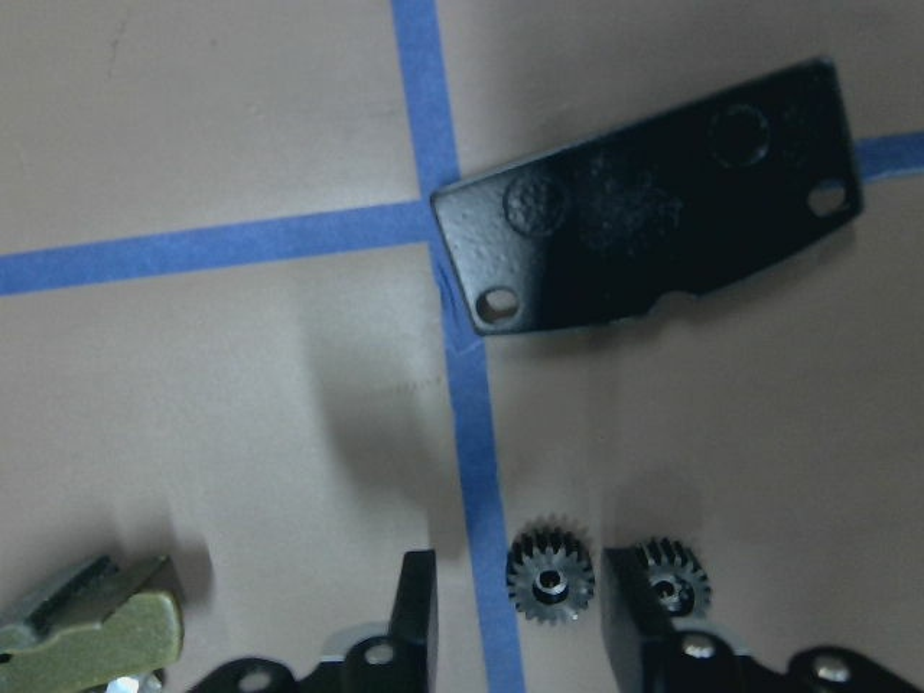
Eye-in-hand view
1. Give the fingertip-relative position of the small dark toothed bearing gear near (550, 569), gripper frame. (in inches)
right: 0.4, up: 0.0, forward: 0.3
